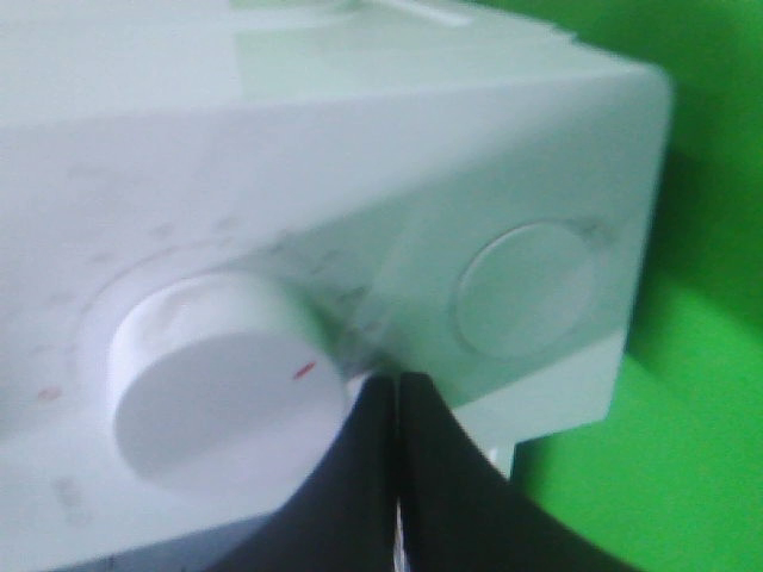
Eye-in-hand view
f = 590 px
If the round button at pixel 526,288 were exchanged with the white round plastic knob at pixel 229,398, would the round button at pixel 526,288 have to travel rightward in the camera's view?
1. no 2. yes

1

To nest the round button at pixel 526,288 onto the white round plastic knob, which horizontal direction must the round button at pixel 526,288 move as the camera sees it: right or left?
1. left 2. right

1

